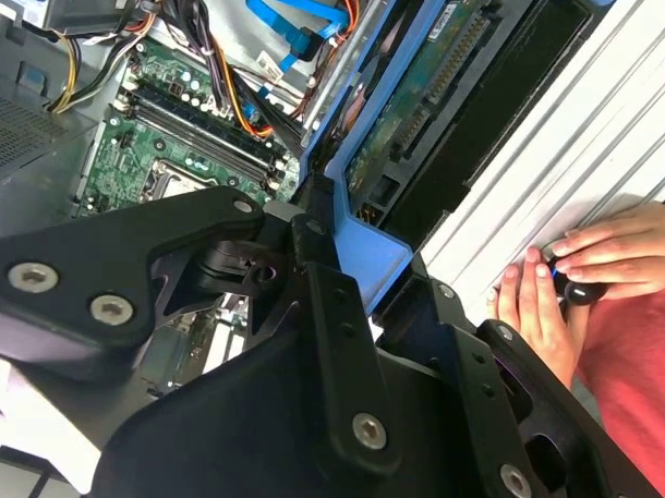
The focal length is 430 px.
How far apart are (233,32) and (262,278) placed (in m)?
0.332

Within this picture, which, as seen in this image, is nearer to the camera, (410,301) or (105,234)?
(105,234)

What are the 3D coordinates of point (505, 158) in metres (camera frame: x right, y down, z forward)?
(0.176, -0.092, 0.438)

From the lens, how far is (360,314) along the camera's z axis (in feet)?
0.290

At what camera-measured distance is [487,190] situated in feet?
1.493

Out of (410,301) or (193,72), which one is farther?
(193,72)

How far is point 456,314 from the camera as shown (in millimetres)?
120

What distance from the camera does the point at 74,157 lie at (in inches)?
15.25

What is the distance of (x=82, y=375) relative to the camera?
65mm

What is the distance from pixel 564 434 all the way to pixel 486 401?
27 mm

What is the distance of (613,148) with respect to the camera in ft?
1.426

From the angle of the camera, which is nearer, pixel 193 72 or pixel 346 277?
pixel 346 277

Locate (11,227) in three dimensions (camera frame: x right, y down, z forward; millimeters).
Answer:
(-249, -17, 328)

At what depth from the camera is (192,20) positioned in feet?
0.981

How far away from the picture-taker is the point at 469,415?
0.078m

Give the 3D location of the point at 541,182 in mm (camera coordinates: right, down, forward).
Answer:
(219, -70, 452)

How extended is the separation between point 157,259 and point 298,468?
46mm

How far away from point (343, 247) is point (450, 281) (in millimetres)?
409

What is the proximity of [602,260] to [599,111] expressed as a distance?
14.8 centimetres

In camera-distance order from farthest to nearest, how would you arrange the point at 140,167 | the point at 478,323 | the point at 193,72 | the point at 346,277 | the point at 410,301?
the point at 478,323 → the point at 140,167 → the point at 193,72 → the point at 410,301 → the point at 346,277

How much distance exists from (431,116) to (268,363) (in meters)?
0.089

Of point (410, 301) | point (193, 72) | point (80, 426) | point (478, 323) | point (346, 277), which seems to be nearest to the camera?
point (80, 426)

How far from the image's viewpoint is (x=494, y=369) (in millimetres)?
94
